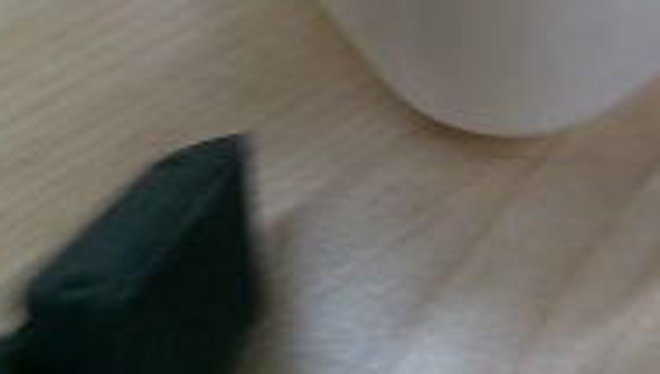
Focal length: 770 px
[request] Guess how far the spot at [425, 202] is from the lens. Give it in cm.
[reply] 11.0 centimetres
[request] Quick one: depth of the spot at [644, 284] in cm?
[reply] 9.9 centimetres
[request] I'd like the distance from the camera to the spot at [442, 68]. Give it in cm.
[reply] 9.0 centimetres
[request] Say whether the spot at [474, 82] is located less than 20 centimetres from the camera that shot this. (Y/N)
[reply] Y
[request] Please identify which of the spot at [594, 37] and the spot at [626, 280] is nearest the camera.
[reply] the spot at [594, 37]
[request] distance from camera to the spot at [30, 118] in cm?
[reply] 12.8 centimetres
